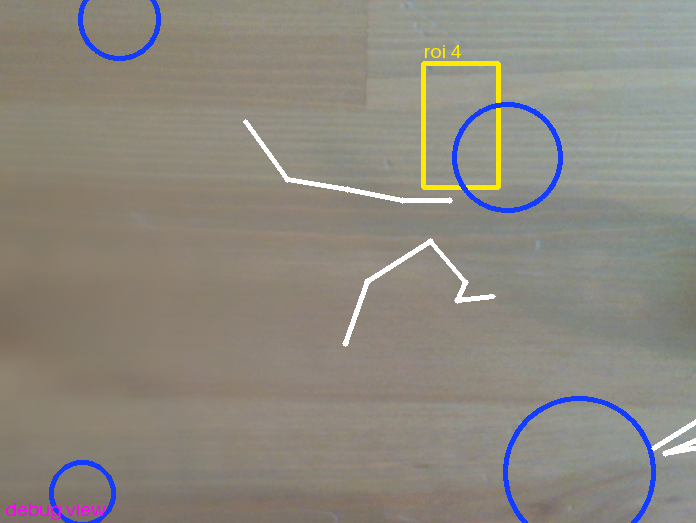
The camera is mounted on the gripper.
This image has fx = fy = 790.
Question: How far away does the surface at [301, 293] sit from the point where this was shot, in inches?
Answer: roughly 9.7 in

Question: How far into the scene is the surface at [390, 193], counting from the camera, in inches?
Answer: roughly 9.9 in

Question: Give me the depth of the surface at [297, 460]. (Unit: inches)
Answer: roughly 9.4 in

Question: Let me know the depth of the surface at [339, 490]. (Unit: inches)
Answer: roughly 9.3 in

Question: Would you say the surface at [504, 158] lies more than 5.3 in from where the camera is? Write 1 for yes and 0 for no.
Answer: 1

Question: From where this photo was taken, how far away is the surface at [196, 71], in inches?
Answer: roughly 10.2 in

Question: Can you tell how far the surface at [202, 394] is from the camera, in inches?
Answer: roughly 9.5 in

